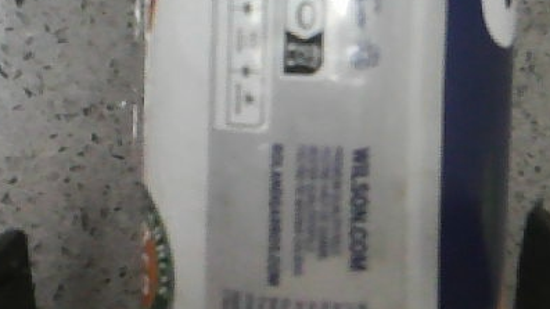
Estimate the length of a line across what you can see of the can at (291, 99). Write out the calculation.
True size ≈ 5.0 cm
Edges: (145, 97), (508, 104)
Size in the image = √((508 - 145)² + (104 - 97)²) = 363 px
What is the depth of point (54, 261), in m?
0.107
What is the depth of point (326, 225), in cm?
8.4
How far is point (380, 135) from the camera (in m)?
0.084
